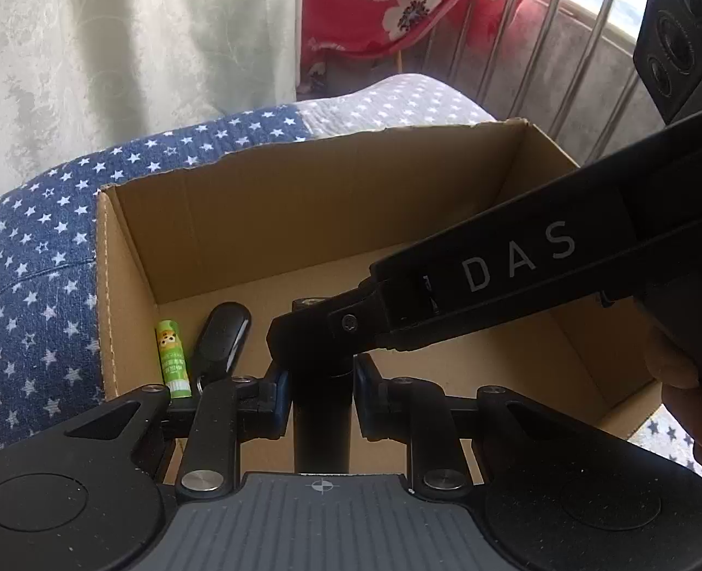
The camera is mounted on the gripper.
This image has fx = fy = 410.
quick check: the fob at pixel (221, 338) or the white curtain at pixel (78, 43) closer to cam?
The fob.
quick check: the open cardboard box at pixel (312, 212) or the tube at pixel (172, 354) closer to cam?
The tube.
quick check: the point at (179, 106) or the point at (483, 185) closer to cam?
The point at (483, 185).
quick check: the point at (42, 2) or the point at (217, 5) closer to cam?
The point at (42, 2).
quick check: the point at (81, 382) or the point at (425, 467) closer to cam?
The point at (425, 467).
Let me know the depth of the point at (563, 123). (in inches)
About 39.1 inches.
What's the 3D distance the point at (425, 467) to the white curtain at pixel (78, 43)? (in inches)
About 33.5 inches.
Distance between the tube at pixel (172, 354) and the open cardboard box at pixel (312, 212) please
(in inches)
About 5.2 inches.
